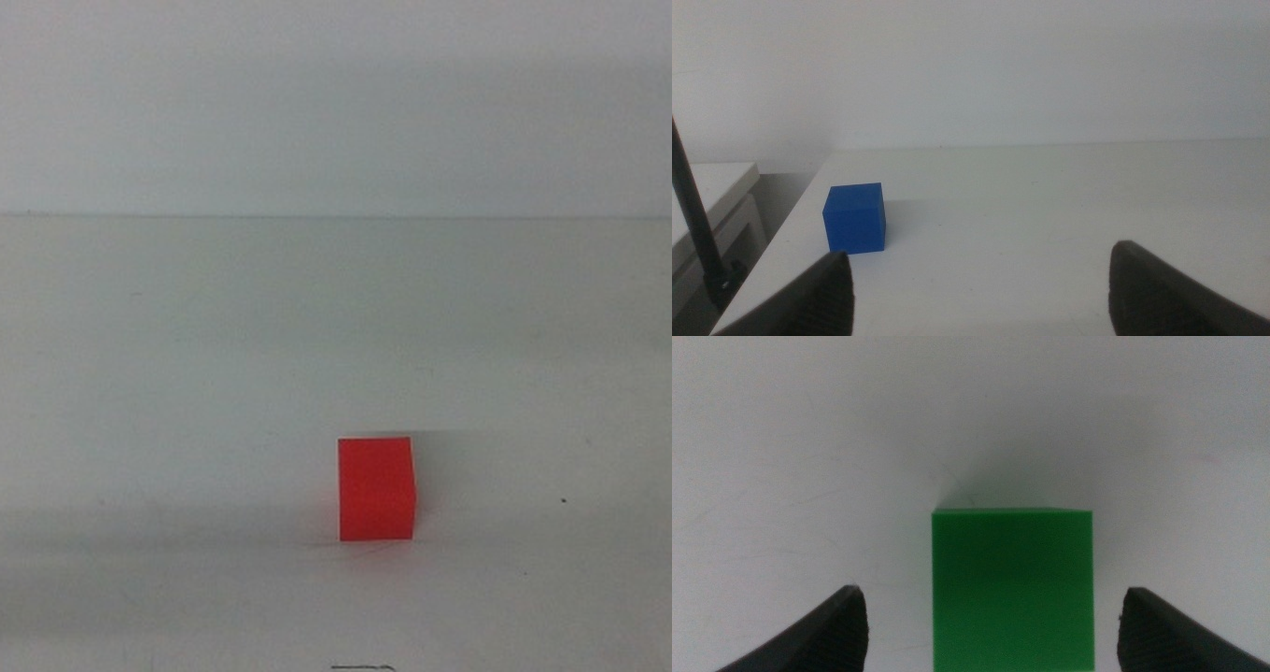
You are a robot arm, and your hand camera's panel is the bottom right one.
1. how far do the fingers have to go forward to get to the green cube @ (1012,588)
I'd say 0.4 in.
